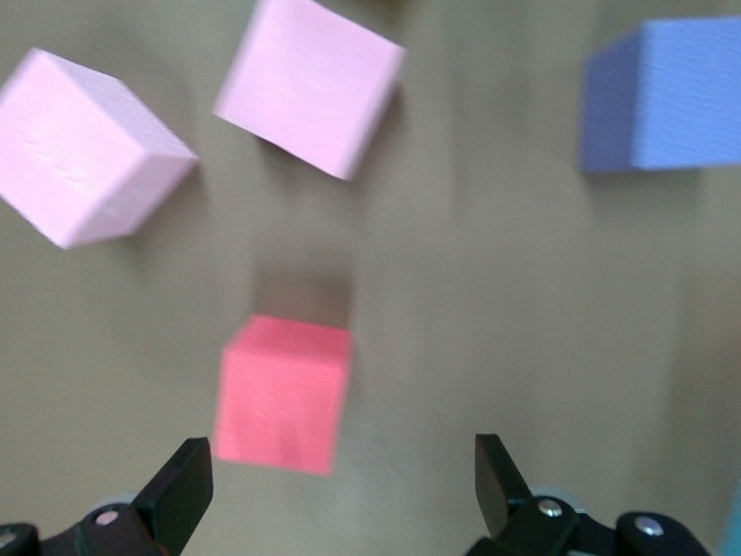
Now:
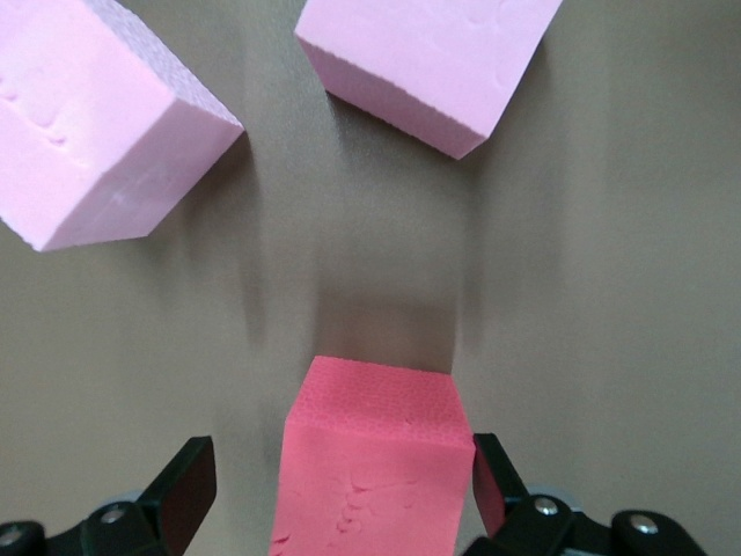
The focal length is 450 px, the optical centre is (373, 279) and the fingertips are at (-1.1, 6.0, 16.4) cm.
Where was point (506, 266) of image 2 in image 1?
[382, 252]
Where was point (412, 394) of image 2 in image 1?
[313, 338]
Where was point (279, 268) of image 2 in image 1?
[227, 255]
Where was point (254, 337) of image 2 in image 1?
[211, 304]
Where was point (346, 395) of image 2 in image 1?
[270, 339]
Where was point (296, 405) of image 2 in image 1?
[235, 343]
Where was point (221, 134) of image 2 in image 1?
[181, 167]
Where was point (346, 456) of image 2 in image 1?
[264, 374]
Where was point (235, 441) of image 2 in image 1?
[199, 378]
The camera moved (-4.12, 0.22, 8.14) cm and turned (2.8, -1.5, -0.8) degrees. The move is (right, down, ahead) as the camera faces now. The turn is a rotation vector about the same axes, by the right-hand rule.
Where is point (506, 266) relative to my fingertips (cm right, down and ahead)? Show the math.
Same point in image 1: (382, 252)
Lens distortion: small
Without the rotation = (382, 252) rotated by (-2.8, 1.5, 0.8) degrees = (394, 274)
Parallax in x = 394 - 506 = -112 px
Pixels from centre = 394 - 373 = 21 px
Depth = (focal length · move right - pixels from centre · move ahead) / parallax = (450 · (-4.12) - 21 · 8.14) / (-112) = (-1854 - 170.94) / (-112) = -2024.94 / (-112) = 18.1 cm
Right of the camera = (x - centre x) · depth / focal length = (506 - 373) · 18.1 / 450 = 5.3 cm
Down from the camera = (y - centre y) · depth / focal length = (266 - 279) · 18.1 / 450 = -0.5 cm
Offset = (right, down, depth) - fingertips = (5.3, -0.5, 18.1) - (-1.1, 6.0, 16.4) = (6.4, -6.5, 1.7) cm
Between the fingers? no
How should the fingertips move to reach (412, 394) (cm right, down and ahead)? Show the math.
Same point in image 1: (313, 338)
Lens distortion: small
Without the rotation = (313, 338) rotated by (-2.8, 1.5, 0.8) degrees = (324, 360)
Parallax in x = 324 - 412 = -88 px
Pixels from centre = 324 - 373 = -49 px
Depth = (focal length · move right - pixels from centre · move ahead) / parallax = (450 · (-4.12) - (-49) · 8.14) / (-88) = (-1854 - (-398.86)) / (-88) = -1455.14 / (-88) = 16.5 cm
Right of the camera = (x - centre x) · depth / focal length = (412 - 373) · 16.5 / 450 = 1.4 cm
Down from the camera = (y - centre y) · depth / focal length = (394 - 279) · 16.5 / 450 = 4.2 cm
Offset = (right, down, depth) - fingertips = (1.4, 4.2, 16.5) - (-1.1, 6.0, 16.4) = (2.5, -1.8, 0.1) cm
Between the fingers? maybe
